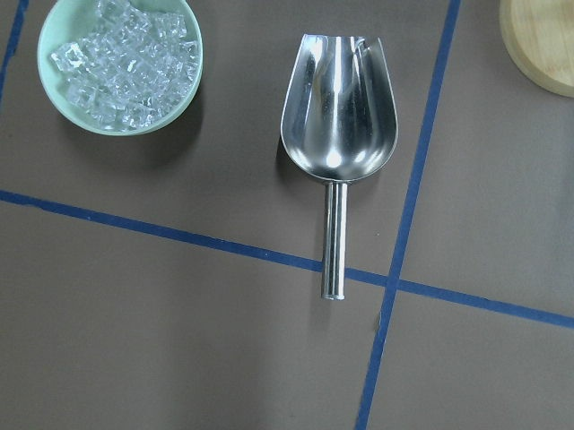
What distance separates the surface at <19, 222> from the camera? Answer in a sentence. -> The camera is 38.9 centimeters from the surface at <19, 222>.
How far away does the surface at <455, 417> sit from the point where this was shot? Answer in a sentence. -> It's about 37.8 centimeters away.
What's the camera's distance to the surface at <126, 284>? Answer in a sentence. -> I'd say 38.6 centimeters.
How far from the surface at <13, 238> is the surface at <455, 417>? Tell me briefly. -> Just about 44.2 centimeters.
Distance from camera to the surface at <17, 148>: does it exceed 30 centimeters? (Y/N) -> Y
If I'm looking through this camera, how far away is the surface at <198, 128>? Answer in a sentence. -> That's 39.0 centimeters.
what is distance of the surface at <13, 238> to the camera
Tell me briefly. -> Looks like 38.9 centimeters.
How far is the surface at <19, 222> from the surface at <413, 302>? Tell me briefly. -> Estimated: 37.5 centimeters.
